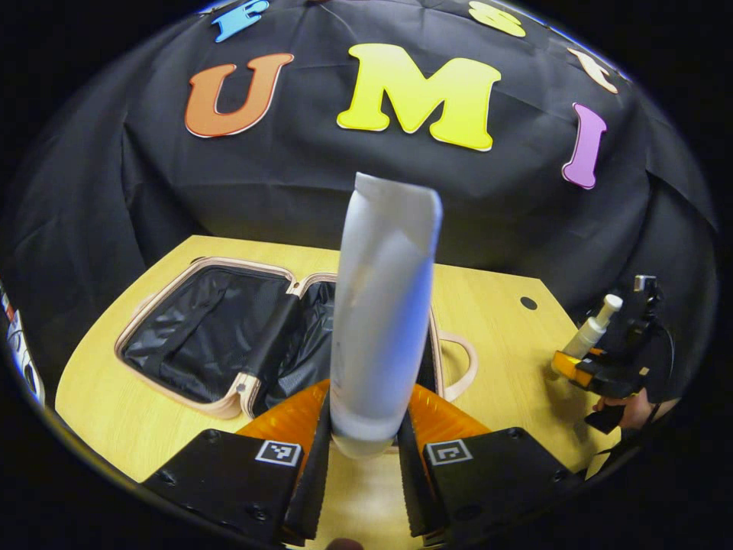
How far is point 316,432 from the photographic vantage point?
8.1 cm

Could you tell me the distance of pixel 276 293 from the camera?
38.7cm

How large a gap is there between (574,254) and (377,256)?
802mm

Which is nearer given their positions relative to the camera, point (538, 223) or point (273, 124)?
point (273, 124)

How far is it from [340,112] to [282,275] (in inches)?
15.73

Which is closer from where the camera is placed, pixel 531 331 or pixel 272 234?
pixel 531 331

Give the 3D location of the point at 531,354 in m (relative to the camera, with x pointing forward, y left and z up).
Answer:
(0.383, -0.333, -0.183)

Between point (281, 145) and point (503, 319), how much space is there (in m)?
0.663

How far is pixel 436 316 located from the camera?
45.8 cm

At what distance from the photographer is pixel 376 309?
73mm

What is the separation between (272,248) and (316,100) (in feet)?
1.391

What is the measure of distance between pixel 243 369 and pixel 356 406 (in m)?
0.220

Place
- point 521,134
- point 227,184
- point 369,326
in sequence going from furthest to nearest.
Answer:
point 227,184 > point 521,134 > point 369,326

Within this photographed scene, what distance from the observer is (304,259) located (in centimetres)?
56.4

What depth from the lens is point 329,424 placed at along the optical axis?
0.097 metres

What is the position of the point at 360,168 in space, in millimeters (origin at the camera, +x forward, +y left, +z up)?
(476, 13, 261)

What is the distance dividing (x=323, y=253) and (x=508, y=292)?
1.634 ft

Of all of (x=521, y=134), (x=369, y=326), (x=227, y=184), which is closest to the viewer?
(x=369, y=326)

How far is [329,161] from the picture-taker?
0.469 meters

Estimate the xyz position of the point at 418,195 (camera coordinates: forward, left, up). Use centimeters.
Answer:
(6.3, -1.5, 2.5)

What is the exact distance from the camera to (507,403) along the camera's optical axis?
293mm

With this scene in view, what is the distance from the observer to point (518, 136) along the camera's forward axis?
1.254 ft

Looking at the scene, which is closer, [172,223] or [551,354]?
[551,354]
